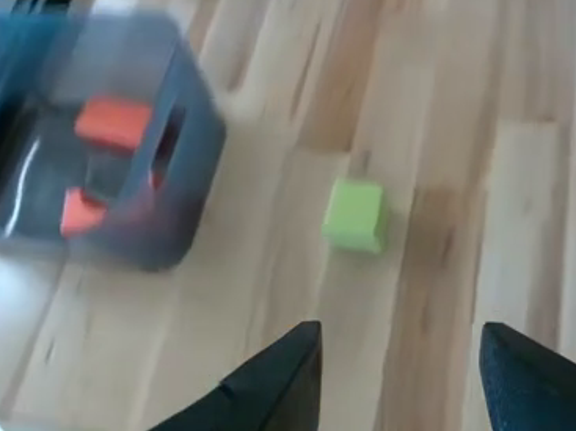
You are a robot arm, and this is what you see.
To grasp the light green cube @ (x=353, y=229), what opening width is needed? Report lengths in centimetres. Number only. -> 3.2
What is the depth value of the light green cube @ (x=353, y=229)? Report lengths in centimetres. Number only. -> 27.1
